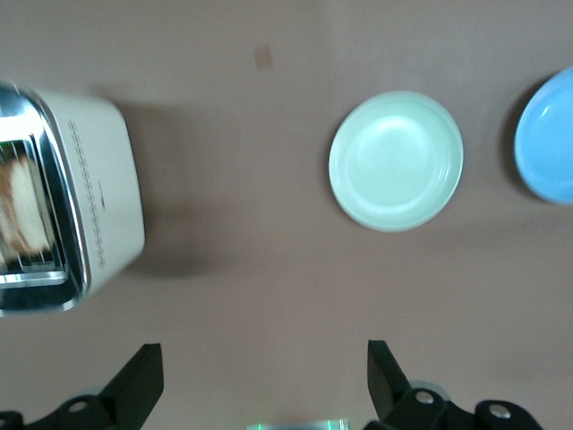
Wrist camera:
Would a gripper entering from the right border of the photo reach the toaster sooner than one entering from the left border?
Options: no | yes
-> no
Seen from the wrist camera, if the gripper carried a box over to the toaster, which way would the gripper move, left or right?
Options: left | right
-> left
